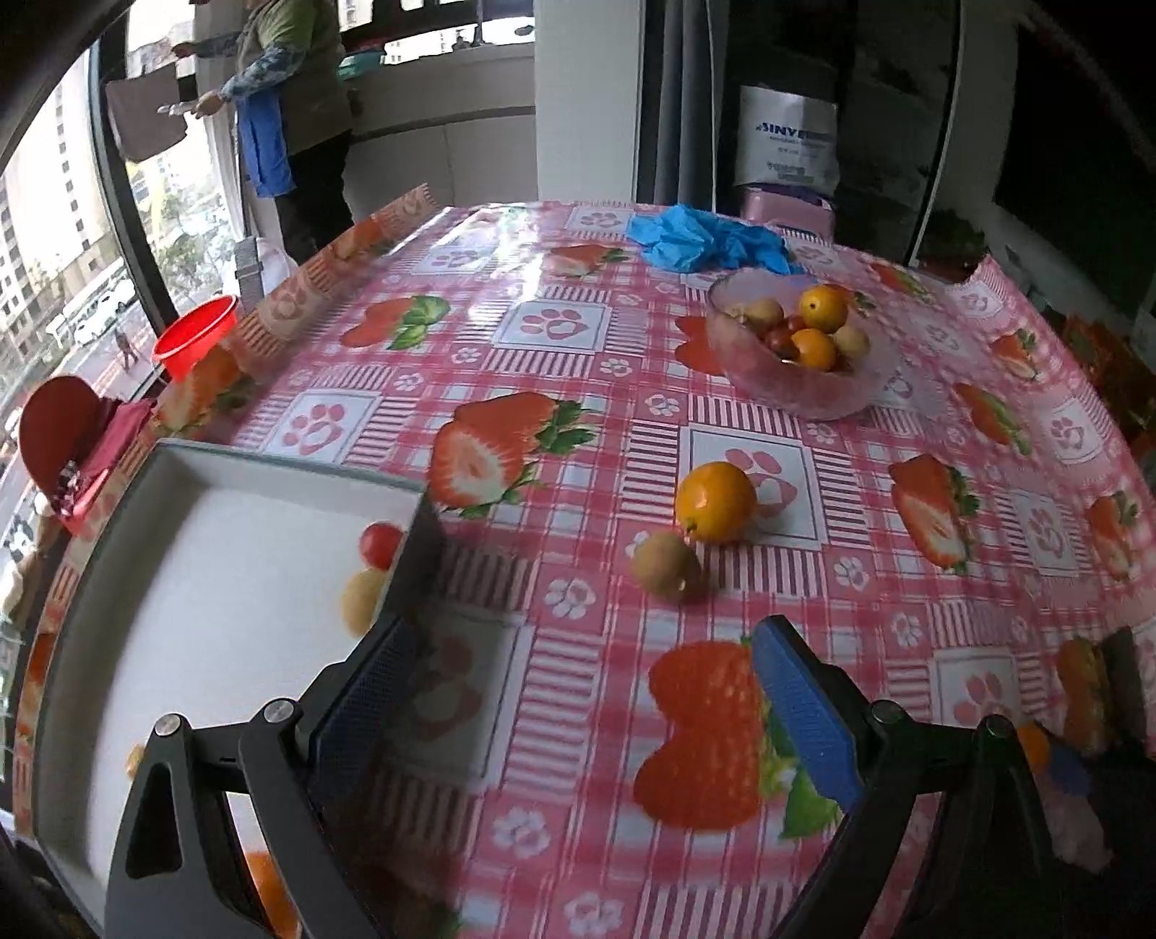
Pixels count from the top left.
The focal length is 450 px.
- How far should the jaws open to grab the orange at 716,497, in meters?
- 0.032m
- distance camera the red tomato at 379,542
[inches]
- 6.5in
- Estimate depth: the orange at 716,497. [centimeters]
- 16.9cm
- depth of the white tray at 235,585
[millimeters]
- 165mm
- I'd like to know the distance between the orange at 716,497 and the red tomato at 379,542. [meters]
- 0.135m
